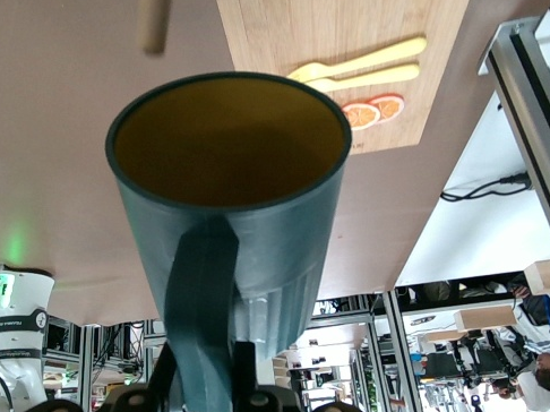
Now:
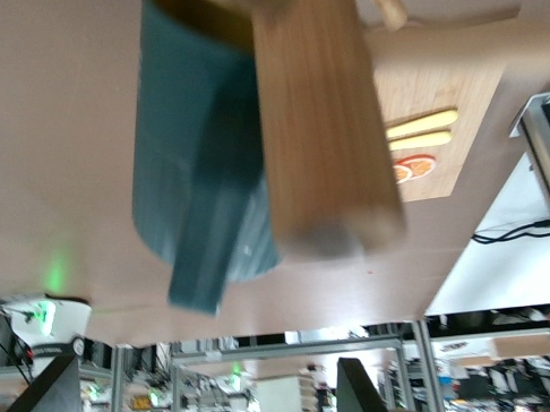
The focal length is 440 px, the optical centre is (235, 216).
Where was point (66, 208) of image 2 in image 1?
[18, 159]
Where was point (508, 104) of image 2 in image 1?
[476, 35]
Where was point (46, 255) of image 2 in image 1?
[1, 217]
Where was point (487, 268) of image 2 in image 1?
[455, 232]
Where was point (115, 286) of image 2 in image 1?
[79, 255]
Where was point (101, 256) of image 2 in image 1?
[60, 218]
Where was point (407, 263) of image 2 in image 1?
[377, 225]
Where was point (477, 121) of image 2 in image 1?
[445, 53]
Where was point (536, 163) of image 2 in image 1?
[505, 95]
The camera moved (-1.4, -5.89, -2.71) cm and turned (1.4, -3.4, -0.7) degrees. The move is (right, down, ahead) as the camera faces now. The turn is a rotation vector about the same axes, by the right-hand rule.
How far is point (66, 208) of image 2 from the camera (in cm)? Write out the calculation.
Match in image 1: (18, 159)
Lens distortion: small
Corrected for the turn = (18, 159) rotated by (-1.4, 3.4, 0.7) degrees = (51, 169)
Disparity in y = 169 - 208 = -39 px
Pixels from centre = 169 - 216 = -47 px
Depth = (focal length * move down - pixels from centre * move ahead) / disparity = (440 * (-5.89) - (-47) * (-2.71)) / (-39) = (-2591.6 - 127.37) / (-39) = -2718.97 / (-39) = 69.7 cm
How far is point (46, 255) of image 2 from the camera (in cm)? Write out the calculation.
Match in image 1: (1, 217)
Lens distortion: small
Corrected for the turn = (1, 217) rotated by (-1.4, 3.4, 0.7) degrees = (33, 225)
Disparity in y = 225 - 255 = -30 px
Pixels from centre = 225 - 216 = 9 px
Depth = (focal length * move down - pixels from centre * move ahead) / disparity = (440 * (-5.89) - 9 * (-2.71)) / (-30) = (-2591.6 - (-24.39)) / (-30) = -2567.21 / (-30) = 85.6 cm
